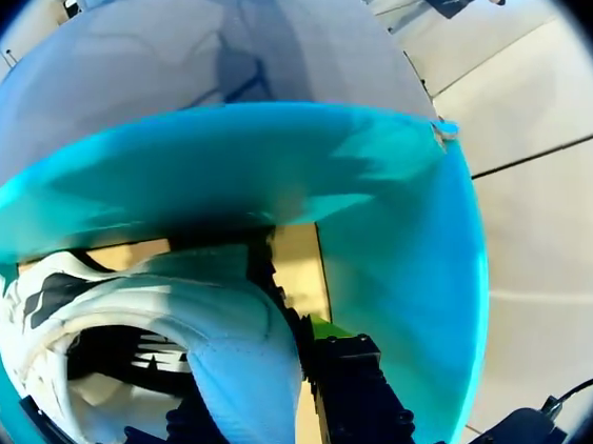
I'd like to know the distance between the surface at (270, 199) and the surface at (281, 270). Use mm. 88 mm.
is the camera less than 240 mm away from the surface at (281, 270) Yes.
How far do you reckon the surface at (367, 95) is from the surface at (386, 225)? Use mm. 212 mm.
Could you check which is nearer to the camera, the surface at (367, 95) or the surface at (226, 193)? The surface at (226, 193).
